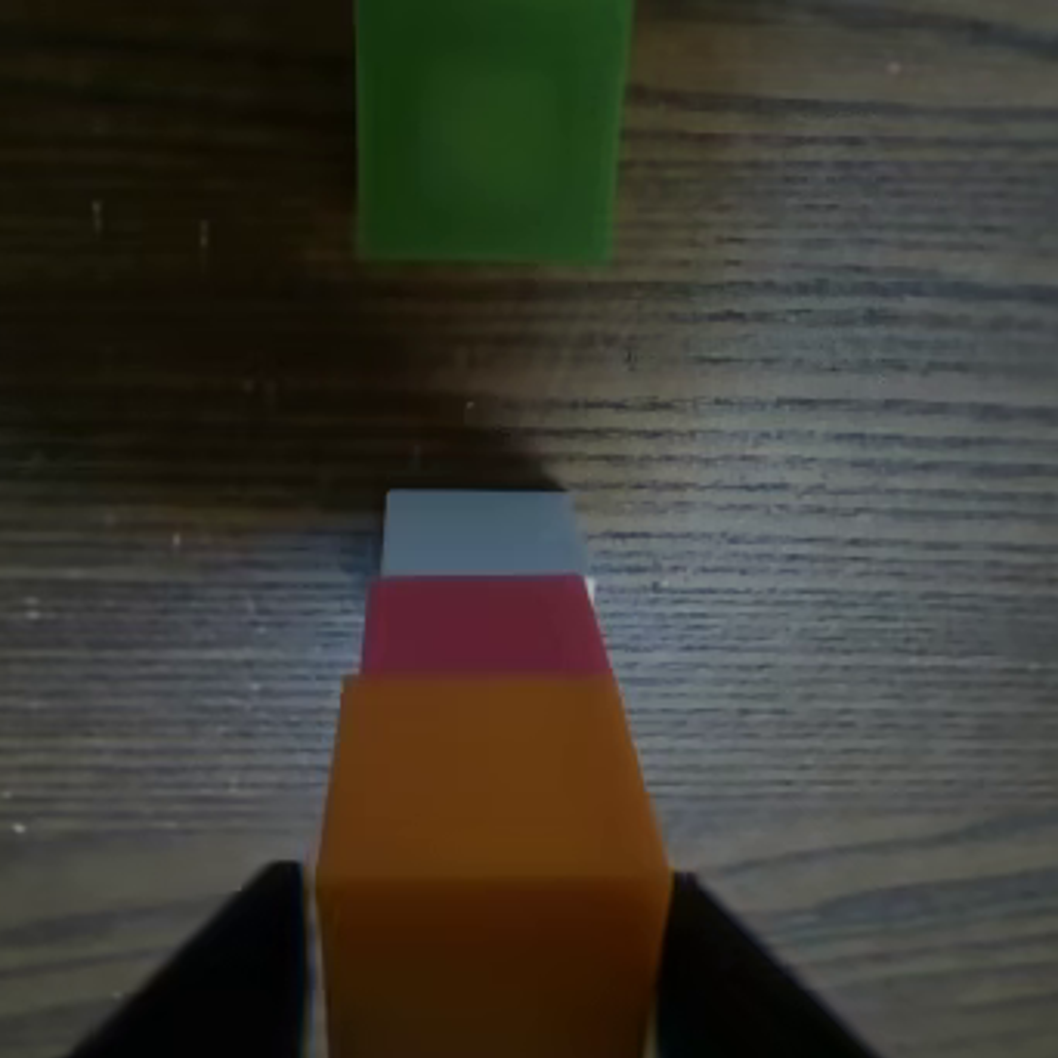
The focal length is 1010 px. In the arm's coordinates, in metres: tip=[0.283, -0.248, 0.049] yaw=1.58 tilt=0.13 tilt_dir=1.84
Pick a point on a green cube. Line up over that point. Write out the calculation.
Green cube: at (493, 75)
Where the gripper would land: (469, 929)
Error right in the picture ≈ 0.006 m
Error up in the picture ≈ 0.075 m
Picture right, in the arm's axes = (cos(yaw), sin(yaw)) = (cos(1.58), sin(1.58)) = (-0.009, 1.000)
Picture up, in the arm's axes = (-sin(yaw), cos(yaw)) = (-1.000, -0.009)
Move = error right × picture right + error up × picture up = 0.006 × (-0.009, 1.000) + 0.075 × (-1.000, -0.009) = (-0.075, 0.005) m
Target = tip + move = (0.283, -0.248) + (-0.075, 0.005) = (0.208, -0.243) m
Length of the move = √((-0.075)² + 0.005²) = 0.075 m
Already lined up (within 0.02 m)? 0.075 ≥ 0.02, so no
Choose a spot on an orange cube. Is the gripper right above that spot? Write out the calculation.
Orange cube: at (493, 861)
Where the gripper would land: (469, 929)
Error right in the picture ≈ 0.001 m
Error up in the picture ≈ 0.018 m
Picture right, in the arm's axes = (cos(yaw), sin(yaw)) = (cos(1.58), sin(1.58)) = (-0.009, 1.000)
Picture up, in the arm's axes = (-sin(yaw), cos(yaw)) = (-1.000, -0.009)
Move = error right × picture right + error up × picture up = 0.001 × (-0.009, 1.000) + 0.018 × (-1.000, -0.009) = (-0.018, 0.001) m
Target = tip + move = (0.283, -0.248) + (-0.018, 0.001) = (0.265, -0.247) m
Length of the move = √((-0.018)² + 0.001²) = 0.018 m
Lined up (within 0.02 m)? 0.018 < 0.02, so yes
